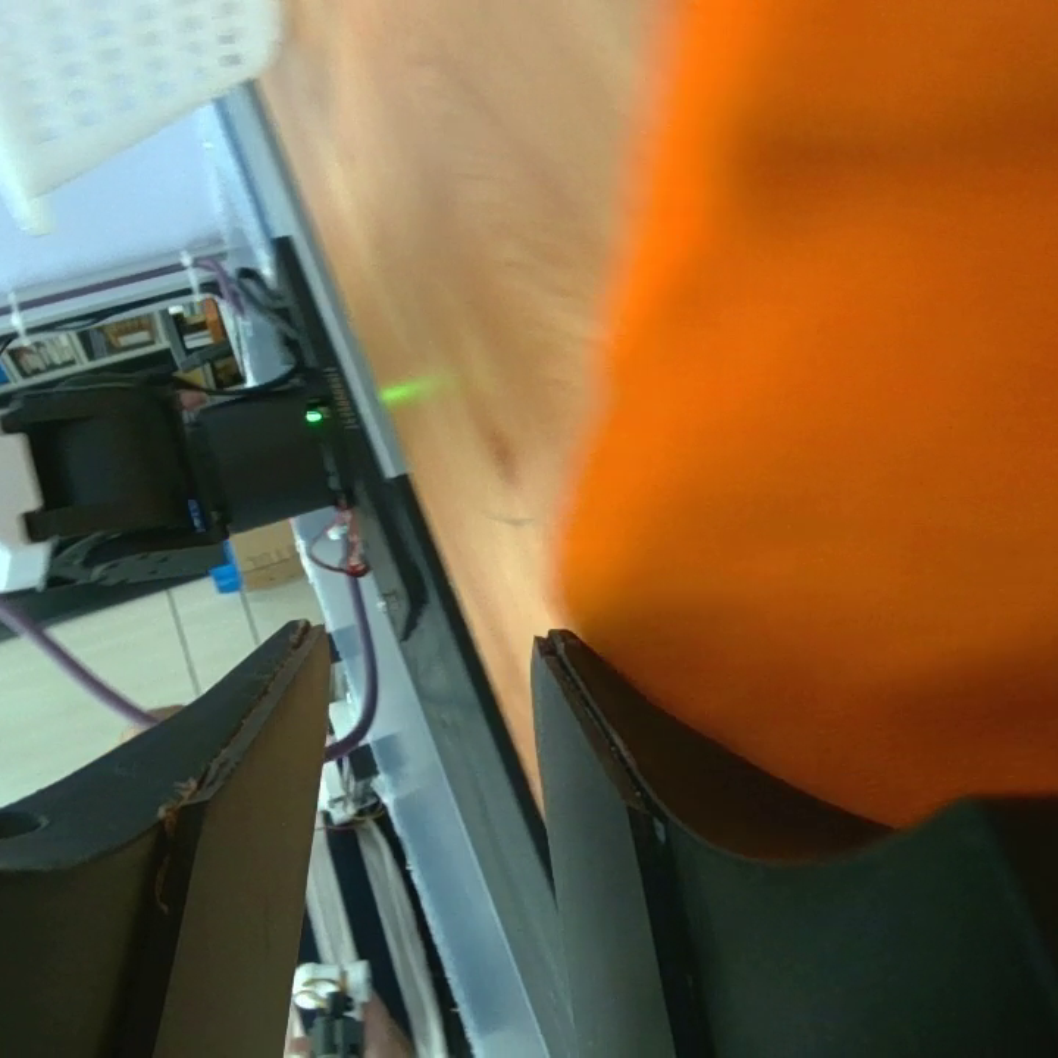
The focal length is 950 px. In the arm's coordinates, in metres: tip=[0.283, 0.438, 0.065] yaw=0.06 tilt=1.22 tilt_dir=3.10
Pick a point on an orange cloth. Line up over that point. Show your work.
Orange cloth: at (973, 553)
Where the gripper would land: (701, 552)
Gap right in the picture ~ 0.043 m
Gap up in the picture ~ 0.043 m
Picture right, in the arm's axes = (cos(yaw), sin(yaw)) = (cos(0.06), sin(0.06)) = (0.998, 0.060)
Picture up, in the arm's axes = (-sin(yaw), cos(yaw)) = (-0.060, 0.998)
Move = gap right * picture right + gap up * picture up = 0.043 * (0.998, 0.060) + 0.043 * (-0.060, 0.998) = (0.040, 0.045) m
Target = tip + move = (0.283, 0.438) + (0.040, 0.045) = (0.323, 0.483) m
Length of the move = sqrt(0.040**2 + 0.045**2) = 0.060 m
Lined up before the move (within 0.02 m)? 0.060 >= 0.02, so no
